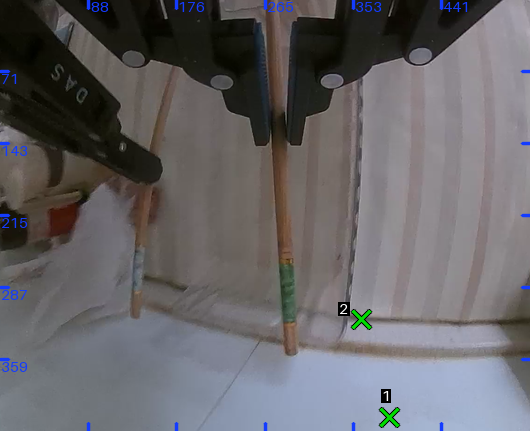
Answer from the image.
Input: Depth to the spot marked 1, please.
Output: 0.156 meters
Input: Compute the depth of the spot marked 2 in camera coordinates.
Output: 0.275 meters
